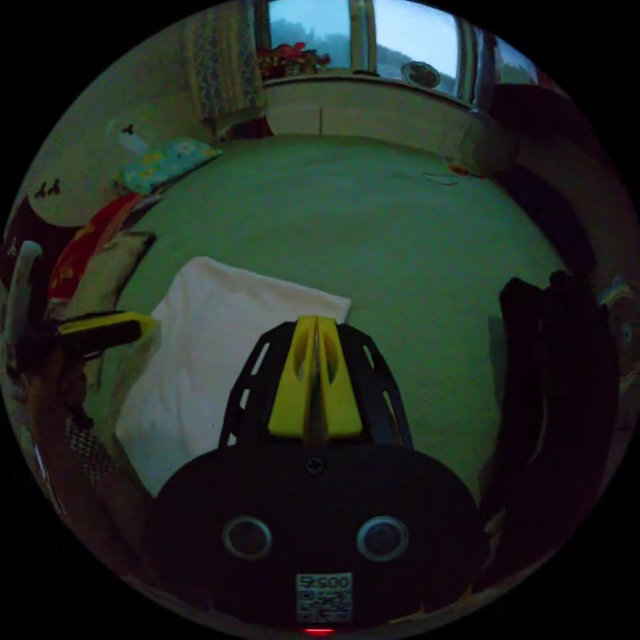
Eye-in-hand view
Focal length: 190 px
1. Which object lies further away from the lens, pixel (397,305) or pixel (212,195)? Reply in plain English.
Comparing how far pixel (397,305) and pixel (212,195) are from the camera, the farther is pixel (212,195).
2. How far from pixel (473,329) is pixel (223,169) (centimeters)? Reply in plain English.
Taking depth into account, pixel (223,169) and pixel (473,329) are 130.0 cm apart.
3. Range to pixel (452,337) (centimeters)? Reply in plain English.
Along the camera's viewing axis, pixel (452,337) is 27.1 cm out.
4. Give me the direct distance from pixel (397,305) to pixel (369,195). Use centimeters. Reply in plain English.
distance from pixel (397,305) to pixel (369,195) is roughly 40.9 cm
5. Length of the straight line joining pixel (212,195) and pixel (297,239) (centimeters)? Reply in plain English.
Measured in 3D, the distance from pixel (212,195) to pixel (297,239) is 53.0 cm.
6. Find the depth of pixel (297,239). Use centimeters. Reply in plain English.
By my estimate, pixel (297,239) is 38.7 cm from the camera.
